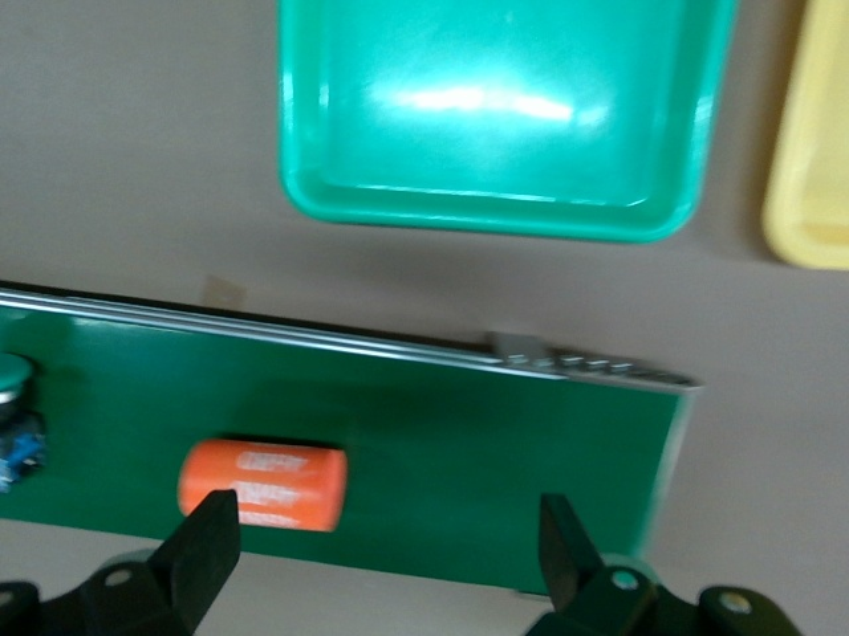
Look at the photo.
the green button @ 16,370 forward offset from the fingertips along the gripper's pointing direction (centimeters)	14
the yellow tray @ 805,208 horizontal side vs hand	right
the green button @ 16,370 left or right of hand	left
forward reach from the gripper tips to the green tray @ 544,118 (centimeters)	18
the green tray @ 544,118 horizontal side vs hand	right
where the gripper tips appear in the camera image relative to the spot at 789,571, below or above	above
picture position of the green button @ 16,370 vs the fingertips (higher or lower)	higher
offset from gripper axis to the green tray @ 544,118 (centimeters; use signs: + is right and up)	(9, 17)
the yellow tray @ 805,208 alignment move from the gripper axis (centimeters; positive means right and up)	(25, 11)
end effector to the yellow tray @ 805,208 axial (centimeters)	17
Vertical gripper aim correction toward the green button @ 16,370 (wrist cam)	up
